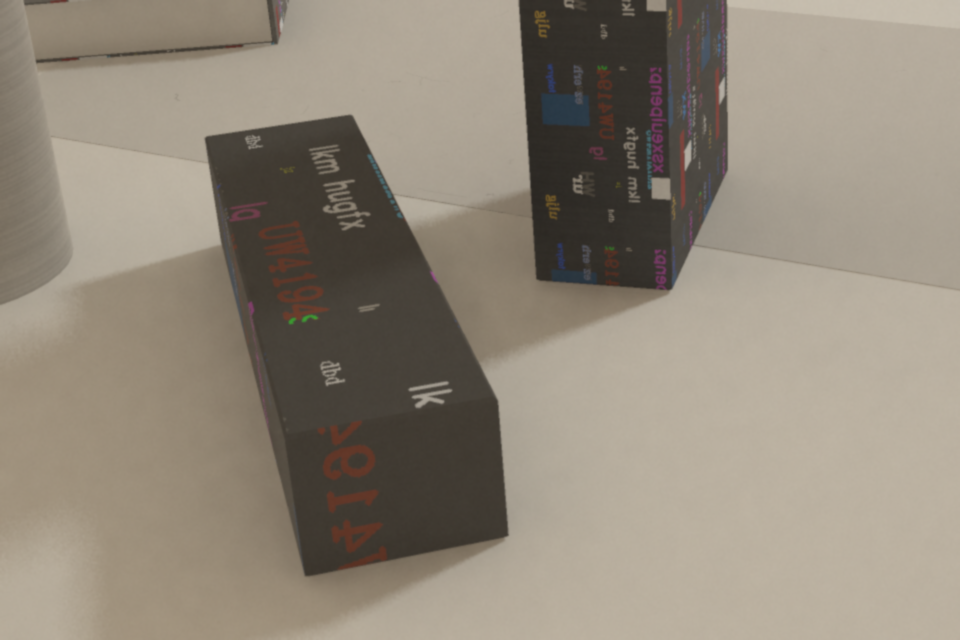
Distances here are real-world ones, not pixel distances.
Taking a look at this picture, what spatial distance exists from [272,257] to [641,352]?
100 millimetres

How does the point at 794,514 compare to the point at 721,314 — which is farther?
the point at 721,314

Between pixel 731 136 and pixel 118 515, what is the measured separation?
27.1 cm

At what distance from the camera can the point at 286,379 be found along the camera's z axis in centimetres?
36.9

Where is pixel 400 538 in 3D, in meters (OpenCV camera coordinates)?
(-0.017, 0.047, 0.365)

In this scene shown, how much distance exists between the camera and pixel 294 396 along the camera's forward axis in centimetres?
36.2

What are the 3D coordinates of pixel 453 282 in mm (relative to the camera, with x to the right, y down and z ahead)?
(-8, -11, 489)

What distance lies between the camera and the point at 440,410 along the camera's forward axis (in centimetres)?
35.4

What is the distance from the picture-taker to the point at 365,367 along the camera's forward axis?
37.2 cm

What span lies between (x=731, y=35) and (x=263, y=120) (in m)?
0.19

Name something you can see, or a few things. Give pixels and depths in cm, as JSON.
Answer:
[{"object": "box", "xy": [354, 352], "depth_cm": 37.8}]

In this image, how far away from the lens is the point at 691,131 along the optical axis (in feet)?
1.58

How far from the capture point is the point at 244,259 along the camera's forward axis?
16.80 inches

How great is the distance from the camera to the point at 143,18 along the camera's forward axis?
695 millimetres

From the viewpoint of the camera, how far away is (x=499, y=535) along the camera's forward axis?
14.62 inches

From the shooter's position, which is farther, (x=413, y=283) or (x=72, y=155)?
(x=72, y=155)

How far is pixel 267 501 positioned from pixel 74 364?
0.10 meters

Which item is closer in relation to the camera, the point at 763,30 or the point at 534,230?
the point at 534,230
